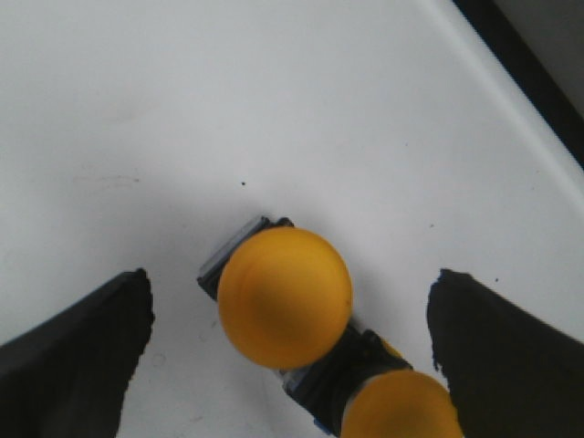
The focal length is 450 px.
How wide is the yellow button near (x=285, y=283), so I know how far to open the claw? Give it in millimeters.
38mm
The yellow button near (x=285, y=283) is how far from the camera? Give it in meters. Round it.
0.12m
